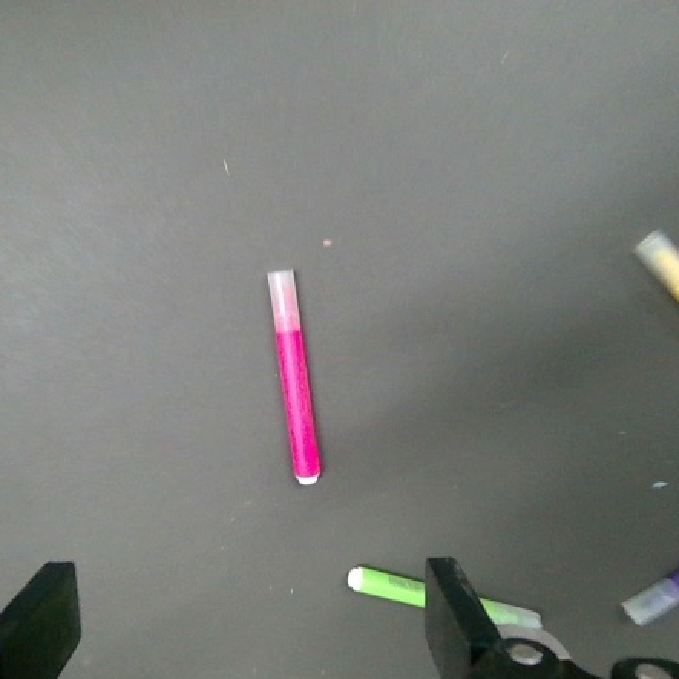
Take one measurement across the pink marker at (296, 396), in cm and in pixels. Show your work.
Physical span ~ 13.1 cm
Edges: (280, 272), (308, 483)
Apparent span = sqrt((308 - 280)**2 + (483 - 272)**2) = 213 px
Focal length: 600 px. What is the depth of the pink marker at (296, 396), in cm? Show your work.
Distance from the camera = focal length * physical span / apparent span = 600 * 13.1 / 213 = 36.9 cm
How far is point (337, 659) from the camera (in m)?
0.41
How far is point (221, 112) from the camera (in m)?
0.34
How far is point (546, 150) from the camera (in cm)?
35.4
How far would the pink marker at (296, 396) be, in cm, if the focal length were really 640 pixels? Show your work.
Distance from the camera = focal length * physical span / apparent span = 640 * 13.1 / 213 = 39.4 cm
